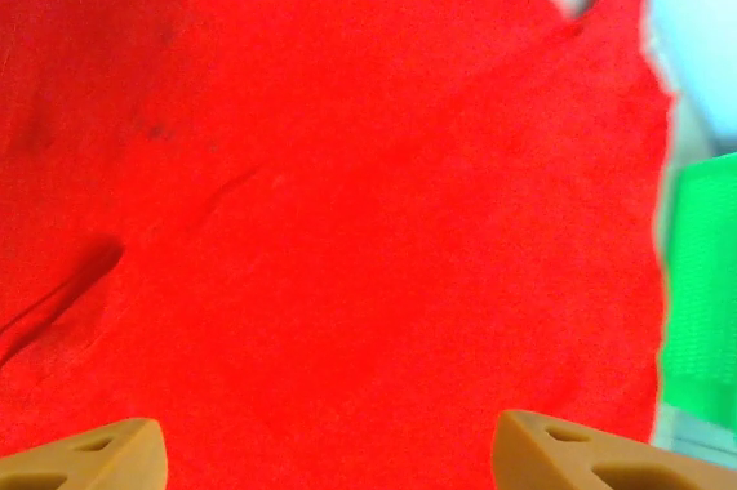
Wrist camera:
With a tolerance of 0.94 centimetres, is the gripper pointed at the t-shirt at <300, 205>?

No.

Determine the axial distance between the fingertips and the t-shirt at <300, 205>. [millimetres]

164 millimetres.

